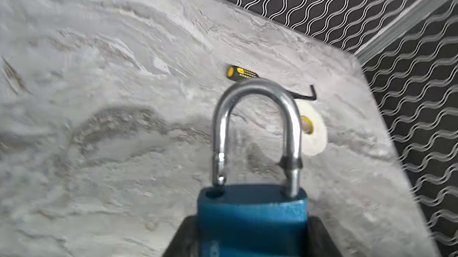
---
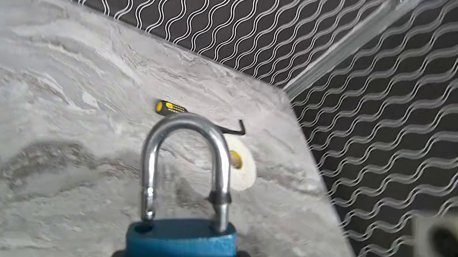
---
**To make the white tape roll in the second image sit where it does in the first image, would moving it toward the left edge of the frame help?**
No

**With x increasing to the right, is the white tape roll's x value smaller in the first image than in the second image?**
No

